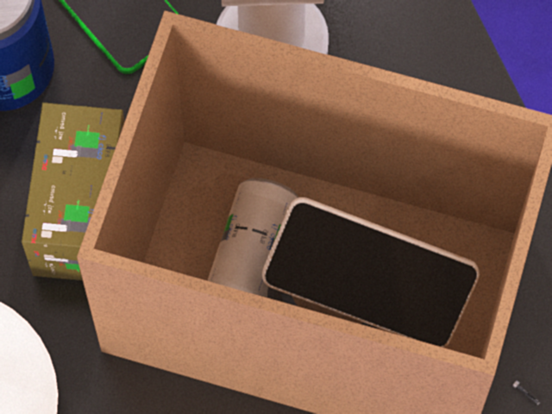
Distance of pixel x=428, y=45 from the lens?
172 centimeters
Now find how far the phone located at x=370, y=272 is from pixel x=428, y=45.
27 centimeters
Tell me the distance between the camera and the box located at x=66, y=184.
159 centimeters
